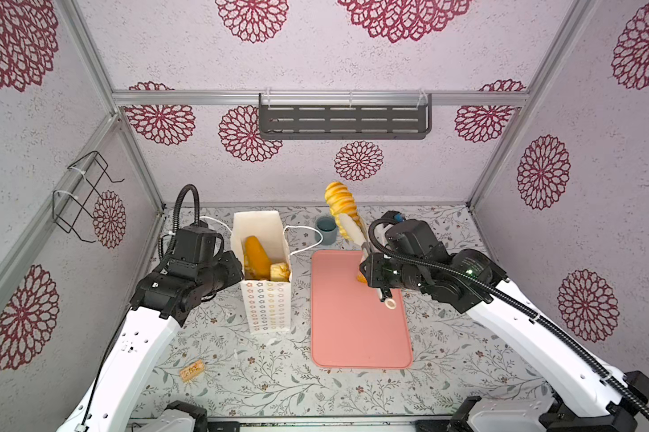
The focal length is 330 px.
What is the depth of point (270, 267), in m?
0.814
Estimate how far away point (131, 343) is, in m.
0.444
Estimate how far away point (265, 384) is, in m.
0.835
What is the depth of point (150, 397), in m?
0.818
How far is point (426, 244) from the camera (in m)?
0.504
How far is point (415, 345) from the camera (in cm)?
90.0
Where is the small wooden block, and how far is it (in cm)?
(195, 368), 84.7 cm
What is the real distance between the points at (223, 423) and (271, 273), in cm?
36.2
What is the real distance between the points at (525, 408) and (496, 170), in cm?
83.7
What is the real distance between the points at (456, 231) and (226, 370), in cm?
88.0
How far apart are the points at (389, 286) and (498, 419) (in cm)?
29.0
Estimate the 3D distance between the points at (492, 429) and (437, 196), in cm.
85.9
